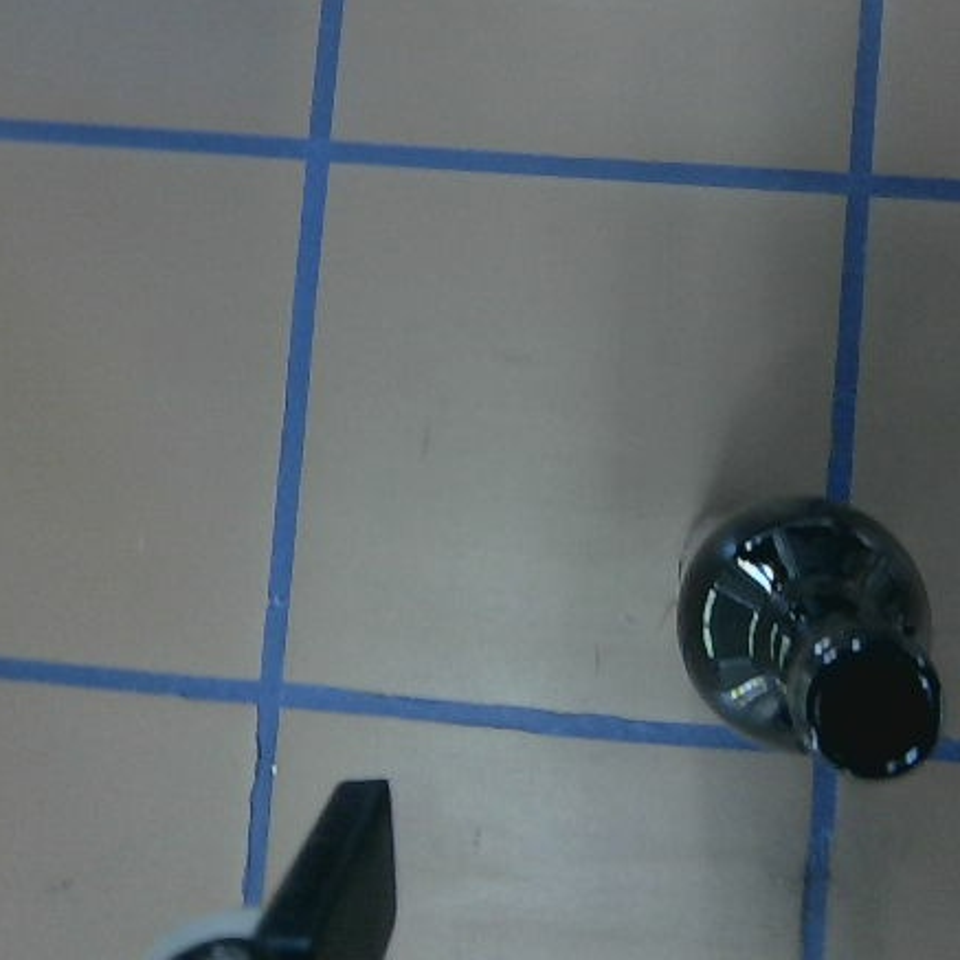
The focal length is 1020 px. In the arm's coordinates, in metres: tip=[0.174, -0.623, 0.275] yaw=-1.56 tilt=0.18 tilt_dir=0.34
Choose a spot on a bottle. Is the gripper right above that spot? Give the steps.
Bottle: at (802, 603)
Where the gripper would land: (686, 648)
Error right in the image: about 0.033 m
Error up in the image: about 0.018 m
Image right, in the arm's axes = (cos(yaw), sin(yaw)) = (cos(-1.56), sin(-1.56)) = (0.011, -1.000)
Image up, in the arm's axes = (-sin(yaw), cos(yaw)) = (1.000, 0.011)
Move = error right * image right + error up * image up = 0.033 * (0.011, -1.000) + 0.018 * (1.000, 0.011) = (0.018, -0.033) m
Goal = tip + move = (0.174, -0.623) + (0.018, -0.033) = (0.192, -0.656) m
Distance to move = sqrt(0.018^2 + (-0.033)^2) = 0.038 m
Lined up (within 0.02 m)? 0.038 >= 0.02, so no
